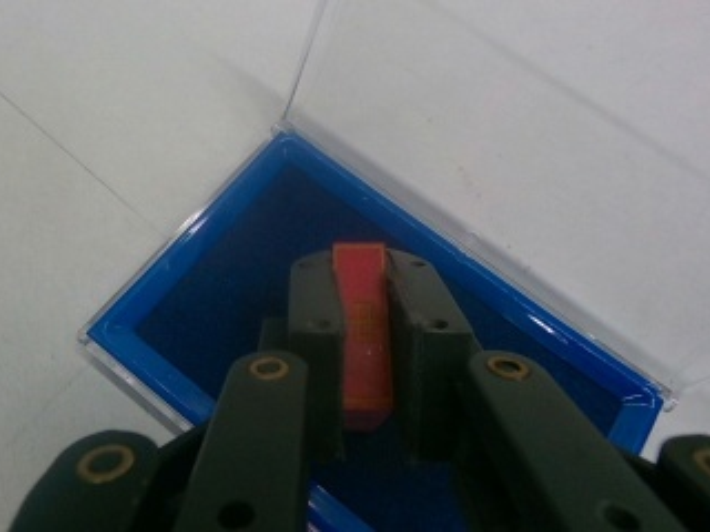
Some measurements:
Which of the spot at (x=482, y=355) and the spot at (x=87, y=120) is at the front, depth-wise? the spot at (x=482, y=355)
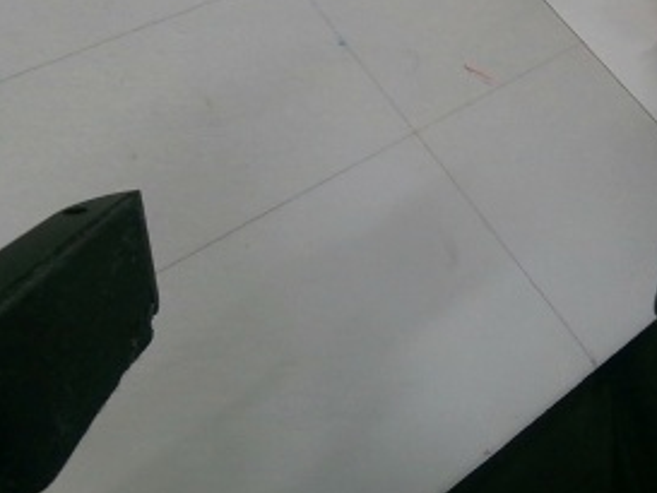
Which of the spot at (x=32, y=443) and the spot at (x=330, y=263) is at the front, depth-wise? the spot at (x=32, y=443)
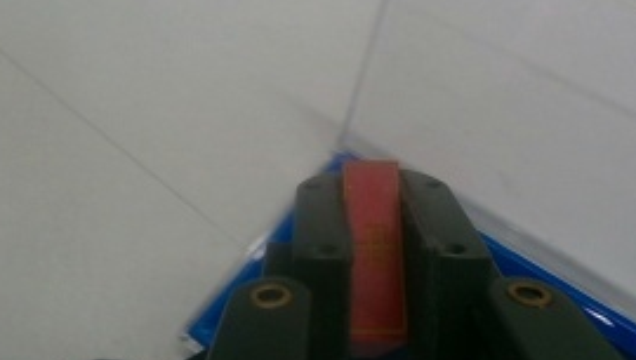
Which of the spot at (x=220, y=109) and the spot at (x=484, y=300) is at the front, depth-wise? the spot at (x=484, y=300)
